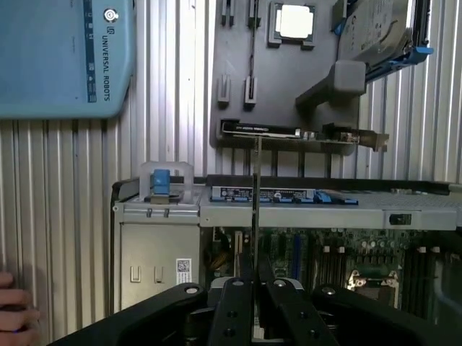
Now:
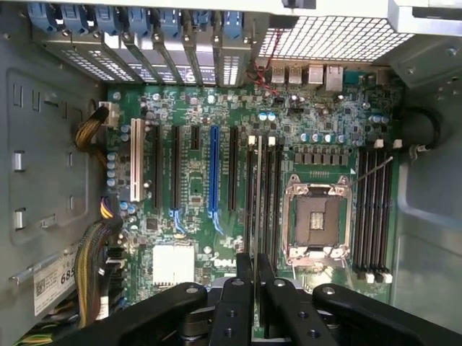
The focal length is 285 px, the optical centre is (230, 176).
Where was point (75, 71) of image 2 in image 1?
hidden
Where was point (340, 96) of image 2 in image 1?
hidden
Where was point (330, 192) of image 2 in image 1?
[382, 283]
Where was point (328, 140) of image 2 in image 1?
[382, 245]
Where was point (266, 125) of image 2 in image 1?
[334, 233]
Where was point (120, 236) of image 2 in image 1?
hidden
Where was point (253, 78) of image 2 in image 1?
hidden
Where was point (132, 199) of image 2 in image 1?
hidden
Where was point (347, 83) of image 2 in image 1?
hidden
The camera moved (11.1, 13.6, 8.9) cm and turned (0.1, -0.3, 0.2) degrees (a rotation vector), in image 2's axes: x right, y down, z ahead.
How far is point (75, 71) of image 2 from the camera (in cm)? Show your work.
In image 1: hidden, so can't triangulate
Depth by eye ≈ 24.9 cm
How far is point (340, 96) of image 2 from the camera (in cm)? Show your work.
In image 1: hidden, so can't triangulate
Depth by eye ≈ 29.8 cm
